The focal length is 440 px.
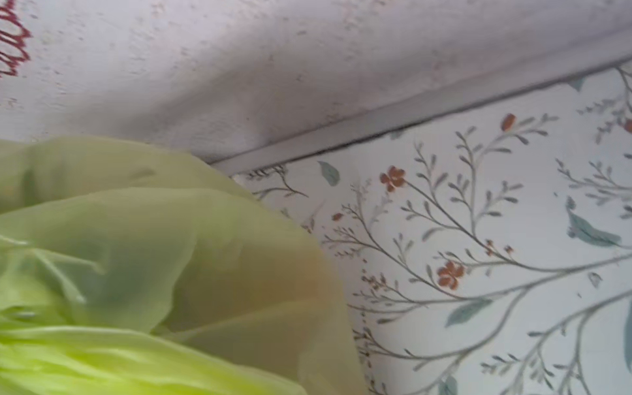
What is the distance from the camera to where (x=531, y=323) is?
0.226 metres

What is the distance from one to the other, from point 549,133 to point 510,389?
13.3cm

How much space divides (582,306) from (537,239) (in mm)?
37

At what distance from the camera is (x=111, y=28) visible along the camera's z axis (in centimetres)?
32.1

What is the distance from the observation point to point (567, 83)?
260 millimetres

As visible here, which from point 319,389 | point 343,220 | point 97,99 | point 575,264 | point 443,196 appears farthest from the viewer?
point 97,99

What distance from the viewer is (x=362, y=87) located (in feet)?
1.153

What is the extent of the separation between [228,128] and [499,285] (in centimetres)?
28.2

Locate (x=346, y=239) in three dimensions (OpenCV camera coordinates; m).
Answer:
(0.021, 0.027, 0.313)

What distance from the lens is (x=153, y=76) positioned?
36.6cm

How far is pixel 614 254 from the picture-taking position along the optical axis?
21.5 cm

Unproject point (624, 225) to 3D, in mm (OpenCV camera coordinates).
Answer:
(150, 12, 216)

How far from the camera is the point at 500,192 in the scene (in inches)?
10.16

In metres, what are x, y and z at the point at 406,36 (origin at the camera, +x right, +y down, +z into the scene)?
(0.063, -0.105, 0.304)

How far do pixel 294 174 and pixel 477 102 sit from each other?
15.1 centimetres

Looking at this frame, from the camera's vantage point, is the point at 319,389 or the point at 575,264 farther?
the point at 575,264

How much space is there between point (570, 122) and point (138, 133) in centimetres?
38.5

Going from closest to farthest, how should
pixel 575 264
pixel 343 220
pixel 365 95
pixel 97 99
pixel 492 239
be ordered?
pixel 575 264
pixel 492 239
pixel 343 220
pixel 365 95
pixel 97 99

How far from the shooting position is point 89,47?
0.342m

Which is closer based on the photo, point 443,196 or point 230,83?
point 443,196

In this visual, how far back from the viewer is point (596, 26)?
26.6cm

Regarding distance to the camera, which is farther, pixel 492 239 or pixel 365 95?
pixel 365 95

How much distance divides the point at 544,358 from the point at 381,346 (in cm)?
8.9
